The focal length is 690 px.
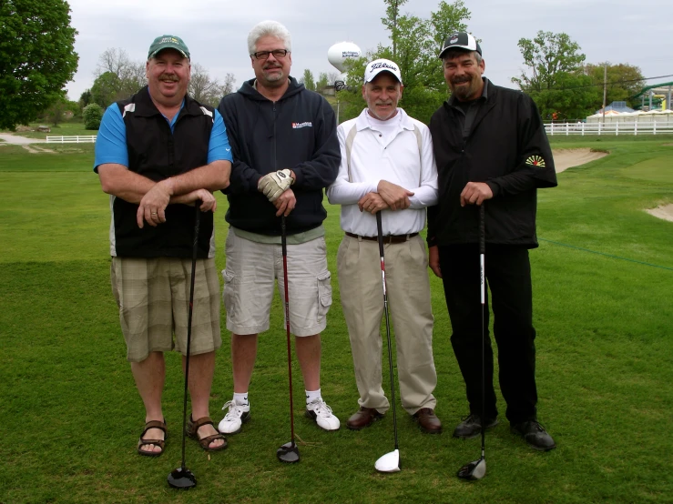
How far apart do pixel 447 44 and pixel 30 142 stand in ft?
156

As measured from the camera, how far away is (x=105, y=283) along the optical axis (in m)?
7.48

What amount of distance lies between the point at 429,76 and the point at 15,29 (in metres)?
21.8

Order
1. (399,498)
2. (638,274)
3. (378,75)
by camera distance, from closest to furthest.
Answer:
(399,498) < (378,75) < (638,274)

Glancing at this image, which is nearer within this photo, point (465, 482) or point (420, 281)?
point (465, 482)

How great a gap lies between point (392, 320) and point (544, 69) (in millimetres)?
61662

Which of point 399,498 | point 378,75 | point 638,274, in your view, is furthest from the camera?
point 638,274

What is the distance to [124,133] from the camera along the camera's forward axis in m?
3.63

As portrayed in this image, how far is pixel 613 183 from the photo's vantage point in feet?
59.1

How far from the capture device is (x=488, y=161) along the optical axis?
3771 millimetres

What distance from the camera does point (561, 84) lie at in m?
59.3

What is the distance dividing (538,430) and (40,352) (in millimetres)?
3741

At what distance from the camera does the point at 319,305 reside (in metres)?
4.17

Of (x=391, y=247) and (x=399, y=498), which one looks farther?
(x=391, y=247)

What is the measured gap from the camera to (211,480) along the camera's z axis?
3434 millimetres

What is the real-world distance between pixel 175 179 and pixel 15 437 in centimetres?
175

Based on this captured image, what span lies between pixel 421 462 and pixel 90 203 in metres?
13.6

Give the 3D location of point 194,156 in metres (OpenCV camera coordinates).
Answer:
(-0.77, -0.52, 3.73)

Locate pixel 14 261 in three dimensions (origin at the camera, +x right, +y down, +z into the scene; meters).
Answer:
(-3.95, 0.12, 8.40)

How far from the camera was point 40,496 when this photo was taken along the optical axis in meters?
3.25

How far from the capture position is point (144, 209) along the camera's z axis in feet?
11.5

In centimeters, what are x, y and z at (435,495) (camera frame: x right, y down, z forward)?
(47, 116, 326)
